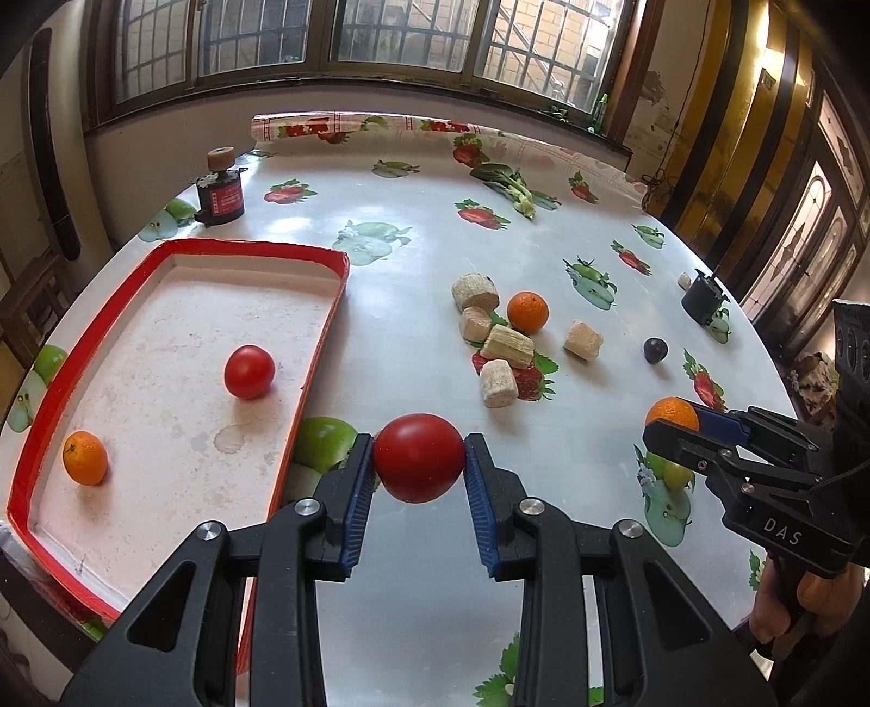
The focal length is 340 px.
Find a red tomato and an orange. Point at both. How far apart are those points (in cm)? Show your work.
Red tomato: pixel (418, 455), depth ≈ 10.4 cm
Orange: pixel (527, 308), depth ≈ 26.4 cm
Offset across the image ≈ 11.5 cm
Depth offset = 26.4 - 10.4 = 16.0 cm
Straight-line distance = √(offset across the image² + depth offset²) = √(11.5² + 16.0²) = 19.7 cm
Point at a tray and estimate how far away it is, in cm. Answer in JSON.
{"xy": [194, 455], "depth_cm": 16.4}
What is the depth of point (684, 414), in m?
0.137
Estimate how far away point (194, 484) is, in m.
0.152
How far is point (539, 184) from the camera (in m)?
0.578
